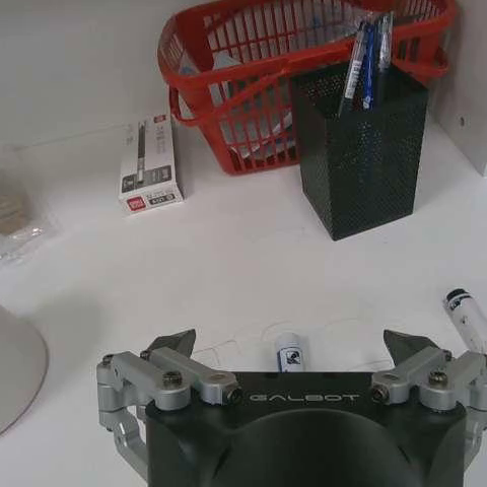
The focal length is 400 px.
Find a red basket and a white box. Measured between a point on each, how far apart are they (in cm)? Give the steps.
Red basket: at (229, 53), depth ≈ 45.4 cm
White box: at (148, 183), depth ≈ 37.8 cm
Difference in the image plane ≈ 17.5 cm
Depth difference = 45.4 - 37.8 = 7.6 cm
Distance = sqrt(difference in the image plane^2 + depth difference^2) = sqrt(17.5^2 + 7.6^2) = 19.1 cm
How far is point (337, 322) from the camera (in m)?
0.273
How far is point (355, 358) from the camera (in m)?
0.253
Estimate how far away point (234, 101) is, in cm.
31.3
